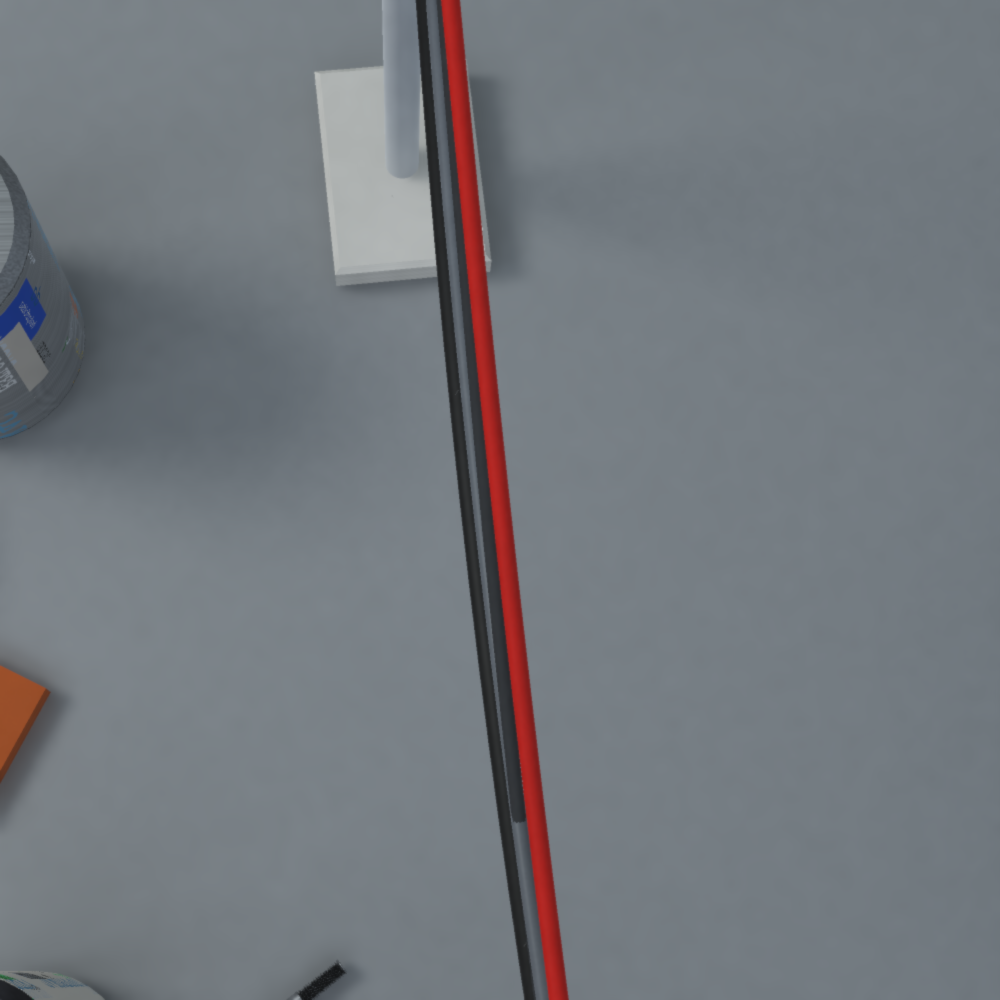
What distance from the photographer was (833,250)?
0.696 m

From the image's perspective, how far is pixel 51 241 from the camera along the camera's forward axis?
0.681 metres

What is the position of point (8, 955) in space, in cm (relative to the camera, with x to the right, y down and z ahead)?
(-16.2, 15.0, 62.0)

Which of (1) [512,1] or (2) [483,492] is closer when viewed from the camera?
(2) [483,492]

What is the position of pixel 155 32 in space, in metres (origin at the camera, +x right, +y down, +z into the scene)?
(-0.129, -0.174, 0.703)

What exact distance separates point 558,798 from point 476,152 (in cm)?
23.3

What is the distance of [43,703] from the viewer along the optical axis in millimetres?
639

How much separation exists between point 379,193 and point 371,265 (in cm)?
2.8

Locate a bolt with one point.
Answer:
[320, 983]

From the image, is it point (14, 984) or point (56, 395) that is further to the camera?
point (56, 395)

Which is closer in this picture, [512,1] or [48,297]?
[48,297]

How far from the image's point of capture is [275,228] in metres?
0.687

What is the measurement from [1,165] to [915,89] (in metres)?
0.344

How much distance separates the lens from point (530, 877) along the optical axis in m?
0.412

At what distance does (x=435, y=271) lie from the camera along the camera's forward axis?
67.8 centimetres

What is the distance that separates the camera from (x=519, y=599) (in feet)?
1.241

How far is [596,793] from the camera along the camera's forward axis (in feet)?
2.109

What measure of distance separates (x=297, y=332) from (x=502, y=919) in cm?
21.9
